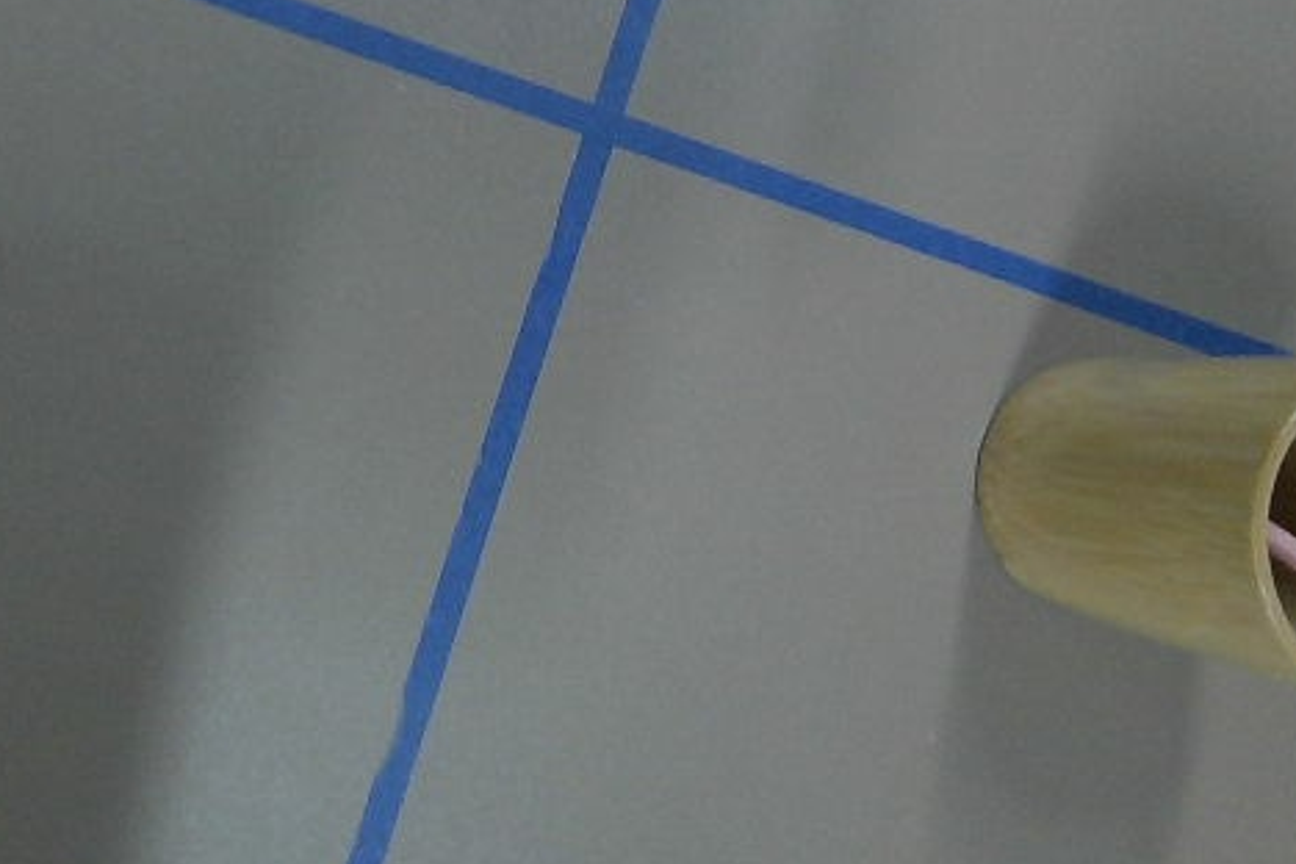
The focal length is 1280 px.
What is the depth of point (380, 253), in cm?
38.4
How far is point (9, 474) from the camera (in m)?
0.365
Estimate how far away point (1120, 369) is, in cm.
38.5
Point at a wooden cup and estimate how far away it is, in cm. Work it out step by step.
Position in the image: (1134, 477)
Edges: (1222, 654), (1227, 361)
Span in the image = √((1227 - 1222)² + (654 - 361)²) = 293 px
Actual span ≈ 7.4 cm
Distance from the camera = focal length · actual span / span in the image = 1280 · 7.4 / 293 = 32.3 cm
